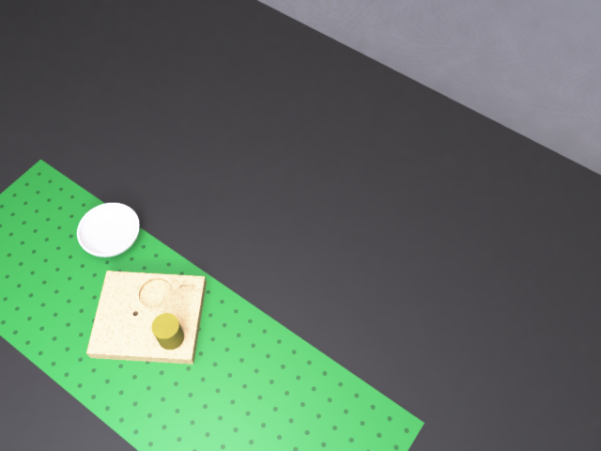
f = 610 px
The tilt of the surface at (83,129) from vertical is 90 deg.
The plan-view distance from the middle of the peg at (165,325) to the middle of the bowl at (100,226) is 19.4 cm.
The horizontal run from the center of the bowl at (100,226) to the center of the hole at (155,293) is 12.6 cm.
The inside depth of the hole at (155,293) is 0.7 cm.
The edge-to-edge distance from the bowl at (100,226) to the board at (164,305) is 2.2 cm.
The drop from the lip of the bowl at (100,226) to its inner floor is 1.9 cm.
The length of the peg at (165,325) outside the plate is 4.1 cm.
